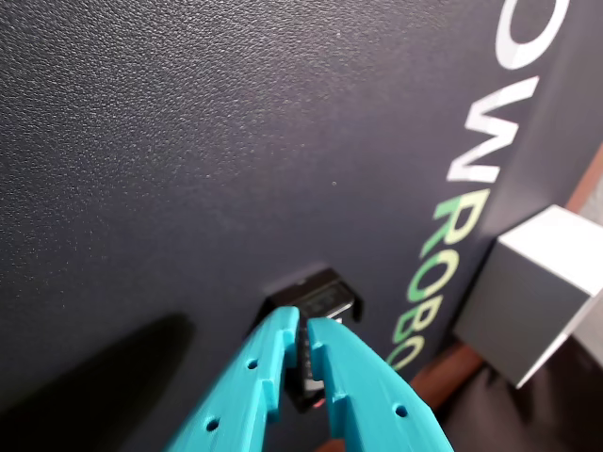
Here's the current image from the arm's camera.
Could you estimate how far the battery pack located at 317,294 is from the camera? Roughly is fine.
Answer: I'd estimate 14 cm.
Based on this photo, what's the distance between the battery pack located at 317,294 and the spot at 519,102? Roughly is fine.
Answer: My estimate is 15 cm.
What's the depth of the spot at 397,239 in this frame? Roughly is fine.
Answer: 17 cm.
From the camera, how far is the spot at 355,151? Roughly is fine.
Answer: I'd estimate 12 cm.
depth of the spot at 378,134
Roughly is fine.
Answer: It's about 13 cm away.
What's the distance from my viewpoint to the spot at 454,213? Roughly is fine.
Answer: Close to 20 cm.
Find the distance between the spot at 504,187 and the camera. Roughly is fine.
Answer: It's 22 cm away.
Depth reading at the spot at 519,102? Roughly is fine.
Answer: Looks like 17 cm.
